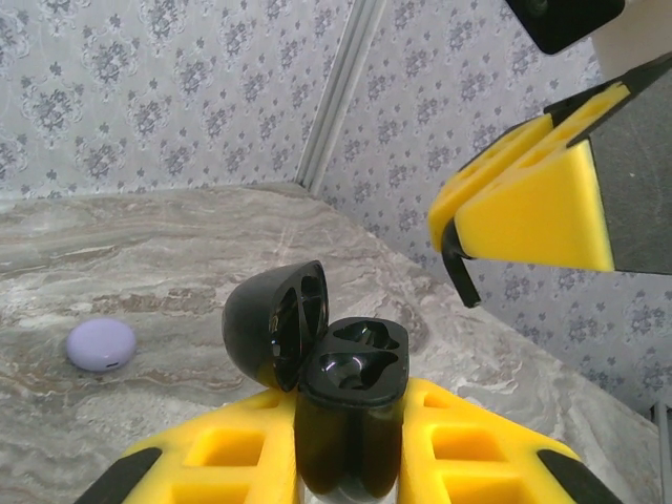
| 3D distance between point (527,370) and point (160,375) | 461 millimeters. |
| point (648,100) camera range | 93 millimeters. |
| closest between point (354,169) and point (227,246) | Point (227,246). |
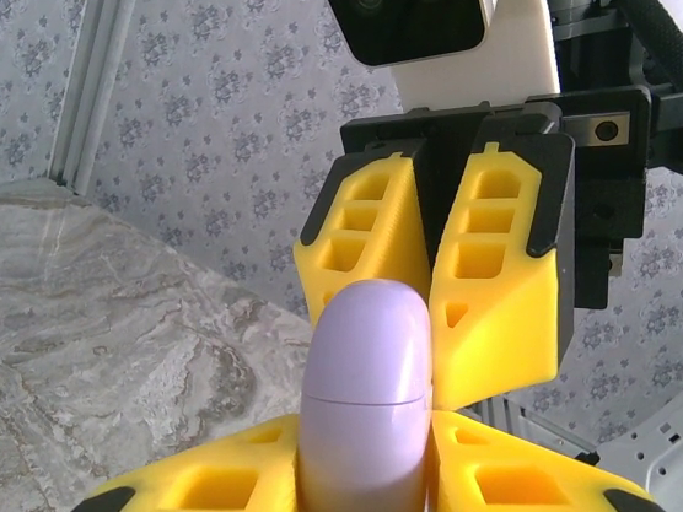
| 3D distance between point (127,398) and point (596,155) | 435 millimeters. |
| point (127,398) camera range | 440 millimeters. |
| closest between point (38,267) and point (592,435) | Point (38,267). |
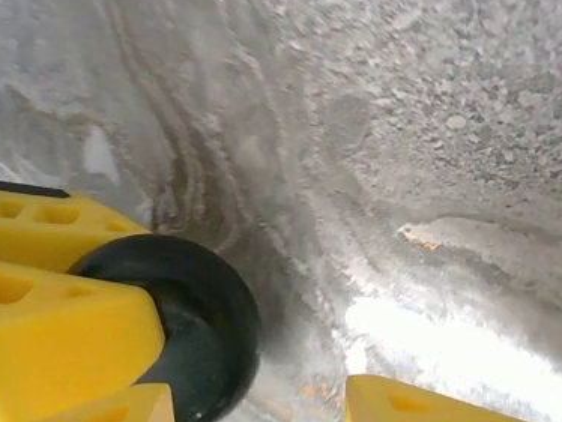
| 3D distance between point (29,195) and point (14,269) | 38 millimeters. |
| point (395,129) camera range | 111 millimeters. |
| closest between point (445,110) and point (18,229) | Point (445,110). |
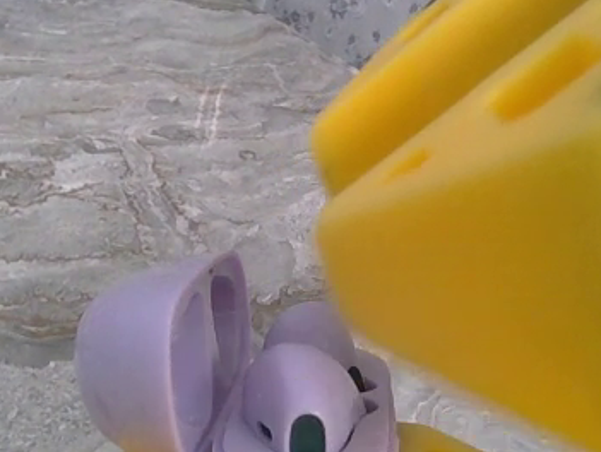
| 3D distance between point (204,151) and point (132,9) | 231 millimeters. |
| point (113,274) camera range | 350 millimeters. |
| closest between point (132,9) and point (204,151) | Point (204,151). |
